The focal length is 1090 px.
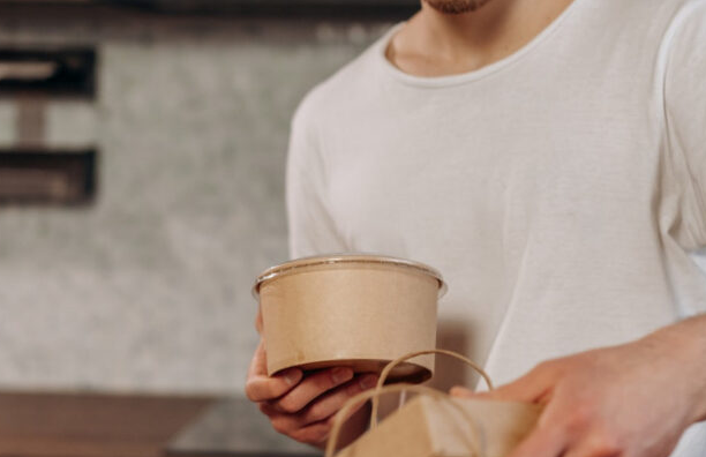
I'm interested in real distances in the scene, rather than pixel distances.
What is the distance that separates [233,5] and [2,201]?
602 millimetres

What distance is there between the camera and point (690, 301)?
106cm

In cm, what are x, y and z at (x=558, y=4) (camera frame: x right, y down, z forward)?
(22, -24, 115)

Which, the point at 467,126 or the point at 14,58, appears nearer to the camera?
the point at 467,126

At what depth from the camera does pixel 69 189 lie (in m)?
2.07

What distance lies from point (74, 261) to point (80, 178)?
179 millimetres

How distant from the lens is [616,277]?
1.05 metres

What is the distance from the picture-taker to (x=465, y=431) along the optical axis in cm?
56

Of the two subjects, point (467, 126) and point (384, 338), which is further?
point (467, 126)

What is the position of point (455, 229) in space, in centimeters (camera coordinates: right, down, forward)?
(10, 0, 111)

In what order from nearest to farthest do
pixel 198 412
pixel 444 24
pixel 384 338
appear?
pixel 384 338 < pixel 444 24 < pixel 198 412

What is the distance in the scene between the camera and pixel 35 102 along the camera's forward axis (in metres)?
2.14

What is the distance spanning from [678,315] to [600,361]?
20.7 inches

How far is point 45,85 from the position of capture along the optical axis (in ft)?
6.82

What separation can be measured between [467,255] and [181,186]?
112 cm

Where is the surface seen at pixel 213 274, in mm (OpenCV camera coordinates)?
(-270, 89, 2131)

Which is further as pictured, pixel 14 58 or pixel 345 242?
pixel 14 58

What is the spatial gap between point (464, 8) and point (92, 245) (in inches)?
50.0

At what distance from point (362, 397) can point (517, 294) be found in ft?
1.68

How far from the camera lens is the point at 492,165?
3.62 feet

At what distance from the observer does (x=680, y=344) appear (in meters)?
0.59

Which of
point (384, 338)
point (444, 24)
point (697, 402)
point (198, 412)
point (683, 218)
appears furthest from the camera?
point (198, 412)

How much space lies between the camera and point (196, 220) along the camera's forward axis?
7.00 ft
